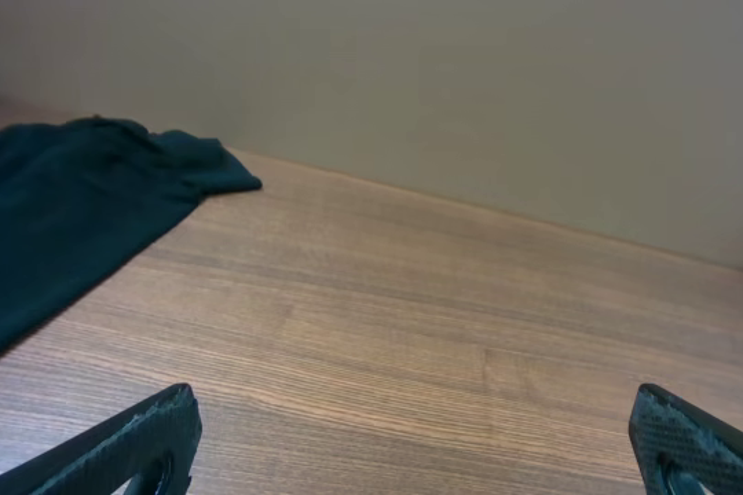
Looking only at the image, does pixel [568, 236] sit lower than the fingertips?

No.

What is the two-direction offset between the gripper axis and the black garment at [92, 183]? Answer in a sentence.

The gripper should go 29.7 centimeters to the left and 5.1 centimeters down.

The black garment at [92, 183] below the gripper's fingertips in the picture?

No.

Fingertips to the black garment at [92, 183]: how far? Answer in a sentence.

The distance from the fingertips to the black garment at [92, 183] is 43.6 centimeters.

